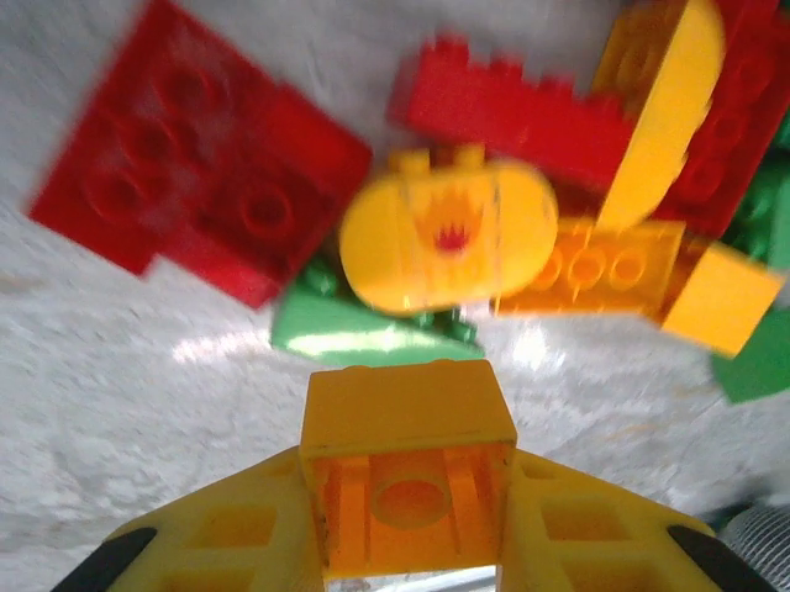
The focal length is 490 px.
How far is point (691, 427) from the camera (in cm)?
22.9
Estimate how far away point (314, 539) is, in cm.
6.1
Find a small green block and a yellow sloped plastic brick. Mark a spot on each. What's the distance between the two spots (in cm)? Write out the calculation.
Small green block: pixel (758, 373), depth ≈ 21.1 cm
Yellow sloped plastic brick: pixel (442, 237), depth ≈ 13.4 cm
Offset across the image ≈ 15.4 cm
Depth offset = 21.1 - 13.4 = 7.7 cm
Straight-line distance = sqrt(offset across the image^2 + depth offset^2) = sqrt(15.4^2 + 7.7^2) = 17.2 cm
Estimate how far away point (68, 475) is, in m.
0.171
